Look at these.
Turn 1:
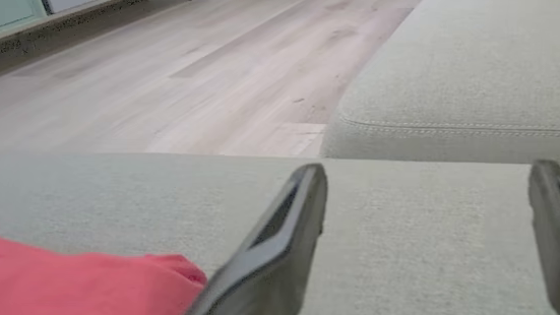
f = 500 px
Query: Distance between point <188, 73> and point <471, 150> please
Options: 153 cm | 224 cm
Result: 153 cm
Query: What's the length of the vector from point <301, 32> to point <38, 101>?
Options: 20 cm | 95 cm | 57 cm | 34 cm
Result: 95 cm
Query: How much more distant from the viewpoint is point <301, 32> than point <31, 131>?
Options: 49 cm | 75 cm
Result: 49 cm
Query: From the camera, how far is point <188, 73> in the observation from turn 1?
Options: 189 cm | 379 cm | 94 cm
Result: 189 cm
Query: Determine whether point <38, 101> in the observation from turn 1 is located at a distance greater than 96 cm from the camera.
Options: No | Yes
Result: Yes
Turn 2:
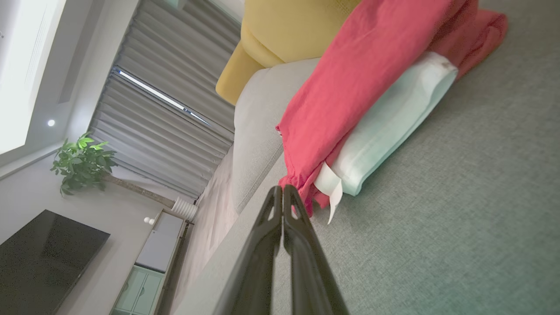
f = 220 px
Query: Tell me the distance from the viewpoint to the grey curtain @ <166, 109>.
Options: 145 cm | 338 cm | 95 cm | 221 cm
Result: 338 cm
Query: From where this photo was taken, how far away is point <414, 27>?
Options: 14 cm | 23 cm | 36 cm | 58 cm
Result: 14 cm
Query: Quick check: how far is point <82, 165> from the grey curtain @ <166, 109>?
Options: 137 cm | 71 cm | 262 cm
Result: 137 cm
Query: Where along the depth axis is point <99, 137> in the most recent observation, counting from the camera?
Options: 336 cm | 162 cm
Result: 336 cm
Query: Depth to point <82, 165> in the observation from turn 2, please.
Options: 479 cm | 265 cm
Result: 265 cm
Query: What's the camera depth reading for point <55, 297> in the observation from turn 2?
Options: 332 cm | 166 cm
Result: 166 cm
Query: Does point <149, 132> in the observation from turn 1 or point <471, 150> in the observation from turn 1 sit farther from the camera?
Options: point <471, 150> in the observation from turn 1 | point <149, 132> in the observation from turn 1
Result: point <149, 132> in the observation from turn 1
